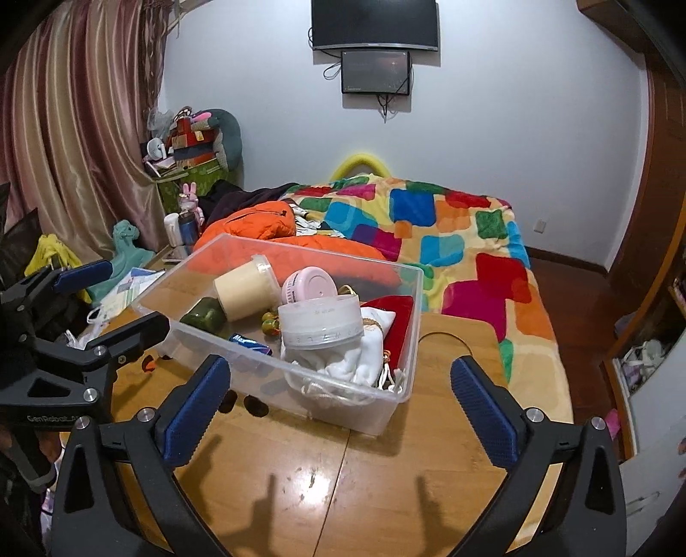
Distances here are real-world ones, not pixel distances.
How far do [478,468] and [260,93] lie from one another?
79.84 inches

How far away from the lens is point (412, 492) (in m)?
0.154

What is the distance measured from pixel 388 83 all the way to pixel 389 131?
12.74 inches

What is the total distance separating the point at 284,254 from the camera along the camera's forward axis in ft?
1.029

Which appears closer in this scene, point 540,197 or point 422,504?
point 422,504

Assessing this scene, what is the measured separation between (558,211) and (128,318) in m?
2.243

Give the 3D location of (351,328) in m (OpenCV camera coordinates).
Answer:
(0.010, 0.031, 0.186)

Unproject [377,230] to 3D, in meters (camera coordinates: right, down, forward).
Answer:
(0.119, -0.162, 0.782)

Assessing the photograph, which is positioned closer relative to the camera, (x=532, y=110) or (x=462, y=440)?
(x=462, y=440)

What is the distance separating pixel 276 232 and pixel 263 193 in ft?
2.110

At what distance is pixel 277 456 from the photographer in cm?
17.9

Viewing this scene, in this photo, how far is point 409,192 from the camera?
0.818 metres

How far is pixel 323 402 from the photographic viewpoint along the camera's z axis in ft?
0.589

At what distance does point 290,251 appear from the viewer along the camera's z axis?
1.011 feet

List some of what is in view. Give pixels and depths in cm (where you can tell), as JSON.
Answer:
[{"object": "green bottle", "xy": [204, 315], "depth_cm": 24.1}, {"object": "wooden table", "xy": [343, 480], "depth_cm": 16.6}, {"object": "blue Max box", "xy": [249, 341]}, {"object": "red cloth", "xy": [399, 320], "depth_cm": 23.6}, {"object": "white pouch", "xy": [360, 356], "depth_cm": 19.0}, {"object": "pink round fan", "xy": [309, 287], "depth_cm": 26.9}]

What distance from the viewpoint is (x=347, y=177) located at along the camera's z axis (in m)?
1.668

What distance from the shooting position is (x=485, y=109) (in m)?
1.144

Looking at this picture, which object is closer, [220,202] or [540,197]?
[220,202]
